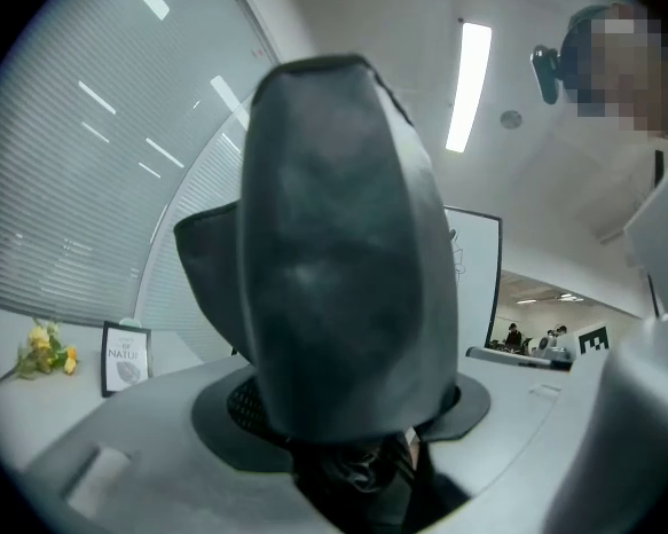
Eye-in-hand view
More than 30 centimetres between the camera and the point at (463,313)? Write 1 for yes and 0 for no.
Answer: 1
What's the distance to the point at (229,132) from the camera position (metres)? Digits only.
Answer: 0.69
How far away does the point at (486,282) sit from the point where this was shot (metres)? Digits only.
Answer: 0.59
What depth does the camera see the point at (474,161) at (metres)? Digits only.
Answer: 1.84
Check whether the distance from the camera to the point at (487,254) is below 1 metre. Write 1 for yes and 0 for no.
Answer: 1
